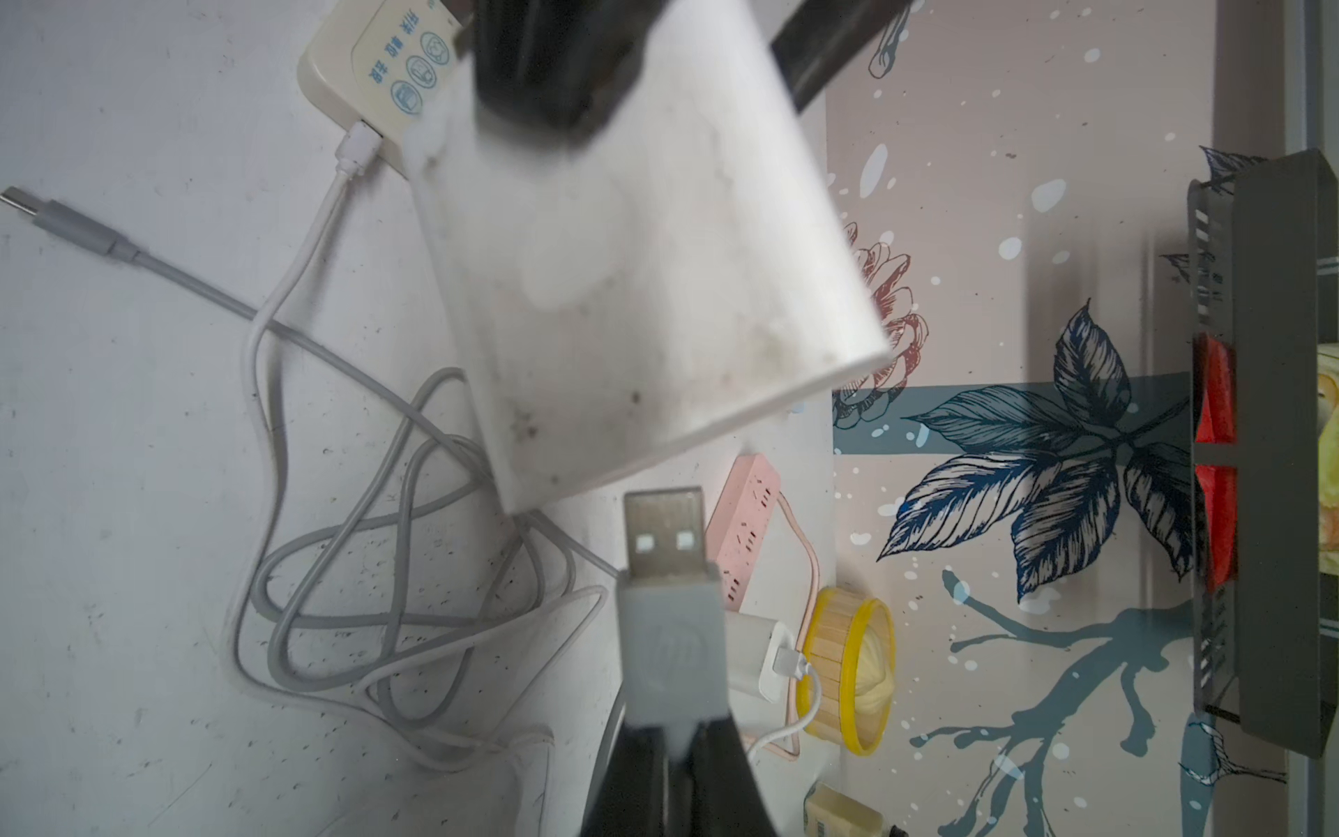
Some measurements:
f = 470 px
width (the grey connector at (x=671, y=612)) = 15mm
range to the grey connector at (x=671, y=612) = 69mm
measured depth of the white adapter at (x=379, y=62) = 196mm
